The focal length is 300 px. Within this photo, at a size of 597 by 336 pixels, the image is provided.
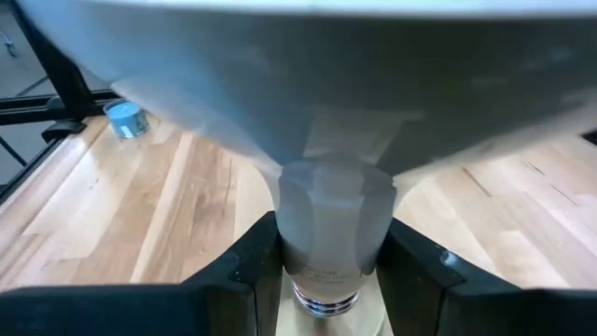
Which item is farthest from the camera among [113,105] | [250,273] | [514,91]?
[113,105]

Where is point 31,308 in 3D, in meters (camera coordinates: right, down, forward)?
(-0.031, 0.016, 0.035)

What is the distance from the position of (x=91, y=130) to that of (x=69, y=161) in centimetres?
8.5

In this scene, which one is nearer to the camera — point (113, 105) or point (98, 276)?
point (98, 276)

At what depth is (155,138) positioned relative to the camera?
17.52 inches

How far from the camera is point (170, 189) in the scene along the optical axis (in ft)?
1.149

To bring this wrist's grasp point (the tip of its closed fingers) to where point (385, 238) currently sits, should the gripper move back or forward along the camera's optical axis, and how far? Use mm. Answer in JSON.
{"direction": "back", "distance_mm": 21}

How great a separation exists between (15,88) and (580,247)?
3.308m

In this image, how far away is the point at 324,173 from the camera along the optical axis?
60mm

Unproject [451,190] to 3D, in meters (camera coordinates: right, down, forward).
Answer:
(0.164, 0.022, 0.326)

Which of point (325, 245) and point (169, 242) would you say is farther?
point (169, 242)

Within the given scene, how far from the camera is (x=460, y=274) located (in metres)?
0.063

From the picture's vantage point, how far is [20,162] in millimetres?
415

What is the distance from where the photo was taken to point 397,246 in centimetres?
8.1

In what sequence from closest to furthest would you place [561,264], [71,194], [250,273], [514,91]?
[514,91]
[250,273]
[561,264]
[71,194]

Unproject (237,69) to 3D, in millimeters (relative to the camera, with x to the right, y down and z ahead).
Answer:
(-9, -15, 44)

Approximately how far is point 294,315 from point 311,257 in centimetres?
16.8

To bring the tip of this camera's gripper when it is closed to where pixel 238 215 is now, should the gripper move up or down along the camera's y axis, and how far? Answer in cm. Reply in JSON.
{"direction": "down", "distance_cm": 2.8}

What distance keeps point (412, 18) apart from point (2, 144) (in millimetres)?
635

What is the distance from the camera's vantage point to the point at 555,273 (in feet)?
0.799

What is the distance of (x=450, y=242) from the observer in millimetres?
273

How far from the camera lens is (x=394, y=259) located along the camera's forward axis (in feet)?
0.271

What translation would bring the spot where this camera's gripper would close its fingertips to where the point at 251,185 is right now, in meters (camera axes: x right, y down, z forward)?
(-0.067, -0.001, 0.240)

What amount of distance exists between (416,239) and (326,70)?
0.195 ft

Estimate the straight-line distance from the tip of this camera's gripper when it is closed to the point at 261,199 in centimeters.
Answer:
22.8

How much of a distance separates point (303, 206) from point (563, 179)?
391 mm

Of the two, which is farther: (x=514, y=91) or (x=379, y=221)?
(x=379, y=221)
